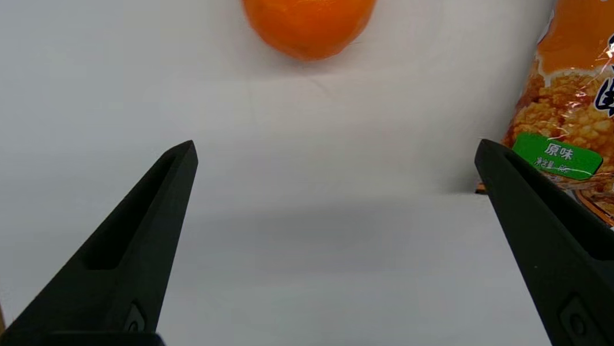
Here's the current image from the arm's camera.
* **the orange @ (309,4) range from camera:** 0.165 metres
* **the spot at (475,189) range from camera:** 0.252 metres
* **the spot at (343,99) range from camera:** 0.242 metres
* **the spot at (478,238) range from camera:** 0.260 metres
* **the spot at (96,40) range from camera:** 0.239 metres
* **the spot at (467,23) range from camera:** 0.230 metres
